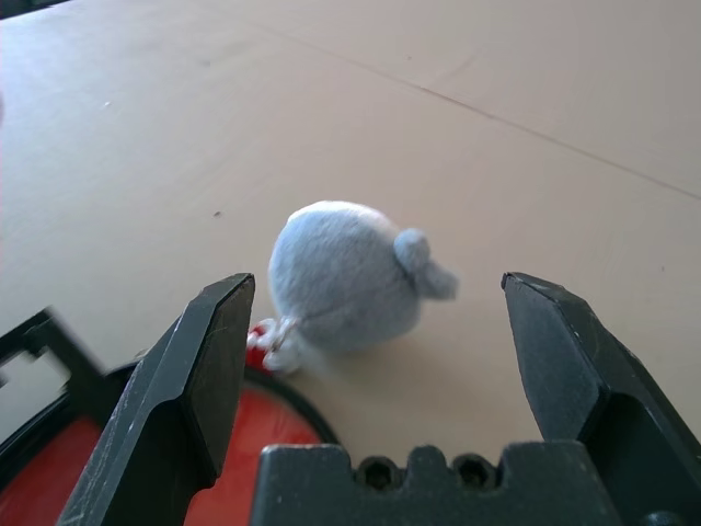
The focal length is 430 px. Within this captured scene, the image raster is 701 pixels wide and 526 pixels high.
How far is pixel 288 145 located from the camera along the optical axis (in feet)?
1.211

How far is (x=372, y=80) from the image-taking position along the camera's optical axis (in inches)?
17.64

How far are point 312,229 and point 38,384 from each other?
0.172 meters

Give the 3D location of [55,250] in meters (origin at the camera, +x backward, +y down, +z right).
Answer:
(-0.290, -0.009, -0.196)

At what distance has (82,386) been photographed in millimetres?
192

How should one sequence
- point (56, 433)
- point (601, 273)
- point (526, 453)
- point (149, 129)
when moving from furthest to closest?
1. point (149, 129)
2. point (601, 273)
3. point (56, 433)
4. point (526, 453)

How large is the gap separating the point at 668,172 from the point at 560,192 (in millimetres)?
101

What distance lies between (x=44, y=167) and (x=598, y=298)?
0.423m

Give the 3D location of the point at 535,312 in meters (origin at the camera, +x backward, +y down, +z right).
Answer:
(-0.103, 0.012, 0.045)

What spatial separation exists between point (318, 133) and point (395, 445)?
0.272 meters

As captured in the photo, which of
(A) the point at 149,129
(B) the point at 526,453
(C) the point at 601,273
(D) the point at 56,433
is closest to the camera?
(B) the point at 526,453

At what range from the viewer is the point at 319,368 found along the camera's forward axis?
0.769 feet

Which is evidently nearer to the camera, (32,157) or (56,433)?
(56,433)

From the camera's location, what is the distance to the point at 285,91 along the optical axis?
43.0 centimetres

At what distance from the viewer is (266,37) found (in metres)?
0.518

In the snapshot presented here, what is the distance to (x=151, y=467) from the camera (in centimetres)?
6.6

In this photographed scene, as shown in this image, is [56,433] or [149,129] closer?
[56,433]

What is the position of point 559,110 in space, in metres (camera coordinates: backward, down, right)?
(-0.413, -0.148, 0.206)

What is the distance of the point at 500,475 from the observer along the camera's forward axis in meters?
0.061

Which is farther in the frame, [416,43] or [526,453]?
[416,43]

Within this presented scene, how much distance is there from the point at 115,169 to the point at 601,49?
0.539m

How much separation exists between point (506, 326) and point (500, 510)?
21.3cm

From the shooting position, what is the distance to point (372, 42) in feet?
1.675
